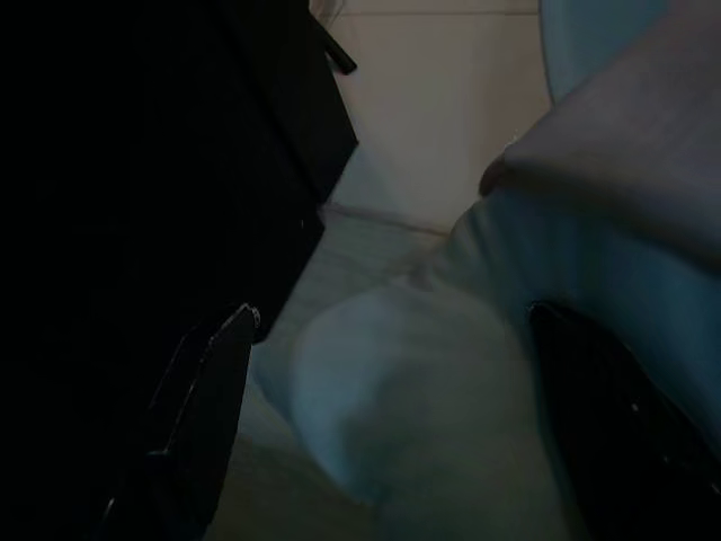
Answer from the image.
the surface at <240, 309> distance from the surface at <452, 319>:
5.8 cm
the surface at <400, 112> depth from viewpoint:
83.9 cm
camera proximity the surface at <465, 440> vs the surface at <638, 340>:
the surface at <638, 340>
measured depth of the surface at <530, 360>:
11.0 cm
